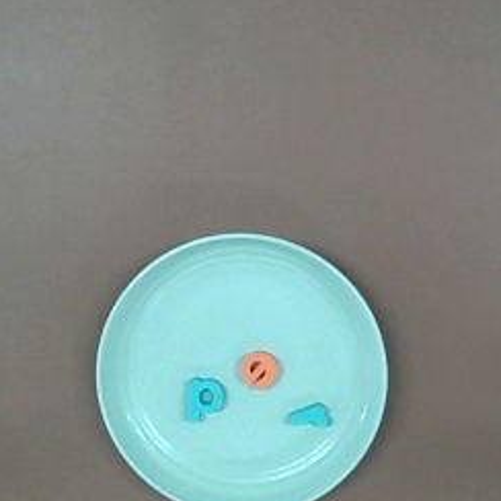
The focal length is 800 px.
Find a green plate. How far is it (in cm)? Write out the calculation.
Pixel: (253, 450)
Endpoints: (97, 375), (387, 375)
Size in pixels = 387 - 97 = 290 px
True size ≈ 19.8 cm
Distance from the camera = focal length * true size / size in pixels = 800 * 19.8 / 290 = 54.6 cm
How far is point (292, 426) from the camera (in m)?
0.561
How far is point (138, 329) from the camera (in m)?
0.552
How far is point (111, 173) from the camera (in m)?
0.554
